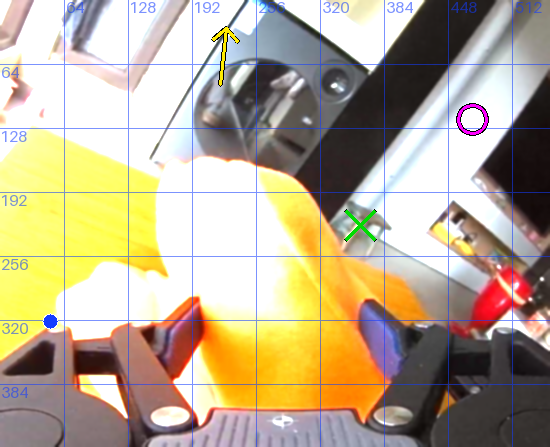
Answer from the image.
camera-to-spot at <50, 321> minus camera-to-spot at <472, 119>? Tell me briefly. Looks like -200 cm.
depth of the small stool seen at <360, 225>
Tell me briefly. Looks like 214 cm.
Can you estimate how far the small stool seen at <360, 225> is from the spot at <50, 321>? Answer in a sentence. It comes to 204 cm.
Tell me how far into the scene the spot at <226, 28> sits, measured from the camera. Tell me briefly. Somewhere near 144 cm.
